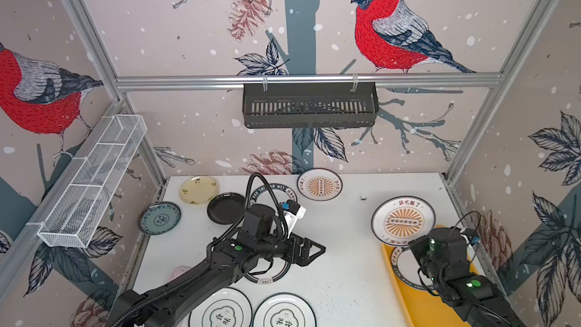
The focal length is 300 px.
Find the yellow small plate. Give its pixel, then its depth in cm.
(194, 189), 118.6 cm
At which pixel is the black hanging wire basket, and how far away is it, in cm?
(264, 106), 95.5 cm
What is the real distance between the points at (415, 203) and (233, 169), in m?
0.710
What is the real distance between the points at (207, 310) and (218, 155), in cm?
59.0
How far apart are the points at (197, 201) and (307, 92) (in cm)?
56.0
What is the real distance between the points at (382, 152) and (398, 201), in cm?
33.2
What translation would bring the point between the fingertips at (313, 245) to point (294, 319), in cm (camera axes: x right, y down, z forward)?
-4.9, 21.8, 5.5
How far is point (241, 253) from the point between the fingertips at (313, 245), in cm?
24.5
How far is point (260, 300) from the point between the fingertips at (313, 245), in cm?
24.8
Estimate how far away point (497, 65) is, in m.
0.924
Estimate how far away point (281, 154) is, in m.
1.201
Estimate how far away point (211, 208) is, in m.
1.107
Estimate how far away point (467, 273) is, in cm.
60.8
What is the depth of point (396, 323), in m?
0.863
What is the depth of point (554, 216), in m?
0.760
